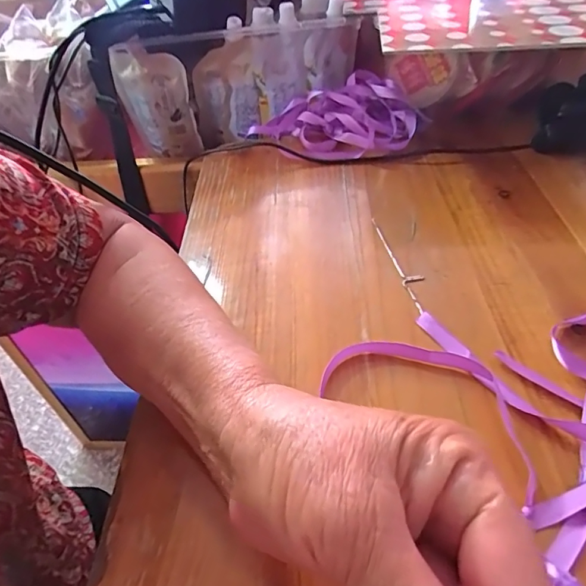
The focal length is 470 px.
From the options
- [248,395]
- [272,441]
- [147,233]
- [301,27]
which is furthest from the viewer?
[301,27]

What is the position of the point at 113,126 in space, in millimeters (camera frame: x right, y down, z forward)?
(-198, -184, 515)

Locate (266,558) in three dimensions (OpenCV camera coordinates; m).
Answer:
(-0.012, 0.119, 0.209)

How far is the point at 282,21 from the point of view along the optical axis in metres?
0.489

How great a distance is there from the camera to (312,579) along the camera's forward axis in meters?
0.198

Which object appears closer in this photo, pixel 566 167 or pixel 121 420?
pixel 566 167

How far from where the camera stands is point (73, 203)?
0.276m

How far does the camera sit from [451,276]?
0.328 m

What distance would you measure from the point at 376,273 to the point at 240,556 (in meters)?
0.202

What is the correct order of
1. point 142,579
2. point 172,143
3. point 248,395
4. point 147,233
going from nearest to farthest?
point 248,395 < point 142,579 < point 147,233 < point 172,143

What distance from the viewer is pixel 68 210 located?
26.7 centimetres

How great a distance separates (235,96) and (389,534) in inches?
20.15

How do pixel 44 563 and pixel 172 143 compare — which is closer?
pixel 44 563

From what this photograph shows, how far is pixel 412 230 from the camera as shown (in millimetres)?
371

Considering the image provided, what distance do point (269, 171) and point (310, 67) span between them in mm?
149

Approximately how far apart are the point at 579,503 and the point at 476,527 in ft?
0.393

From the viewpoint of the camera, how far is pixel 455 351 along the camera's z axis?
27.2 cm

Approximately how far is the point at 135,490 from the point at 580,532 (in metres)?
0.210

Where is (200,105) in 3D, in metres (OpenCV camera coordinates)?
(-0.111, -0.226, 0.560)

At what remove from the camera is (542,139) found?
0.425 m

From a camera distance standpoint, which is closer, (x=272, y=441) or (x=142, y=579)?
(x=272, y=441)

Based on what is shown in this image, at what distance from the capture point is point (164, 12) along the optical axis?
0.484 metres

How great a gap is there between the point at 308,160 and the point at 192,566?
0.355 metres
